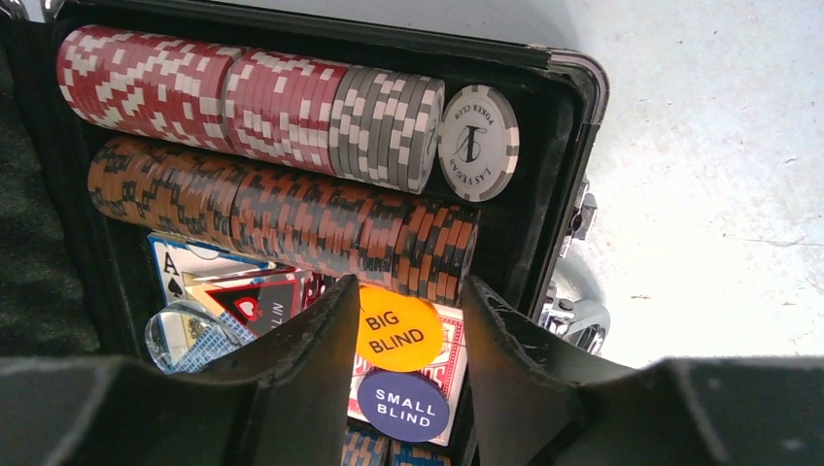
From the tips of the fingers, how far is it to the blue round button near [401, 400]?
approximately 8.6 cm

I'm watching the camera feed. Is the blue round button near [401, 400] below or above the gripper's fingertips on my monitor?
below

